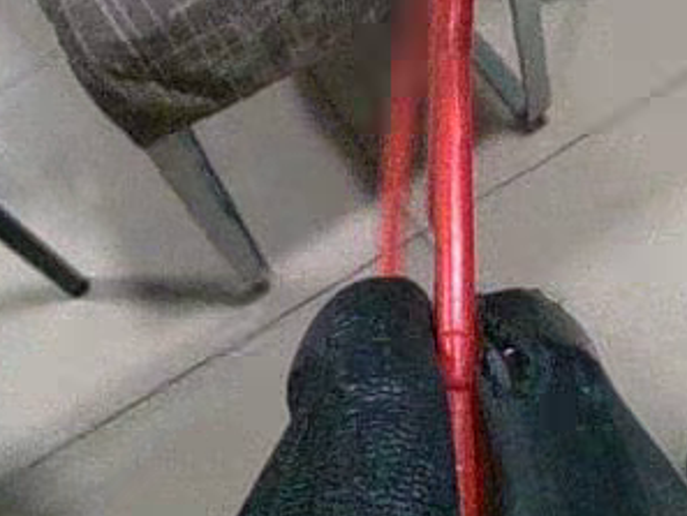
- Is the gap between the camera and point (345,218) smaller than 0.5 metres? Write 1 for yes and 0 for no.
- 0
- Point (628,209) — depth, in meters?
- It's roughly 0.977 metres from the lens.
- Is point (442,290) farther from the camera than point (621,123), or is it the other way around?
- Point (621,123), I'd say.
